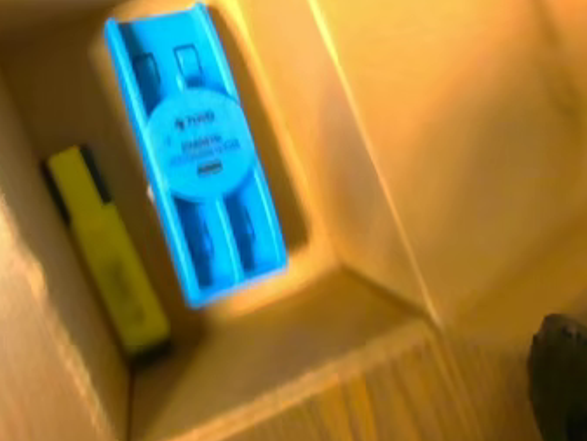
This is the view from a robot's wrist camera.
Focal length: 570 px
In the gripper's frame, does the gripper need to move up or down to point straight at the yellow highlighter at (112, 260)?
down
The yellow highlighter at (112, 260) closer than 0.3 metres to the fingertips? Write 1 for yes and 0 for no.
1
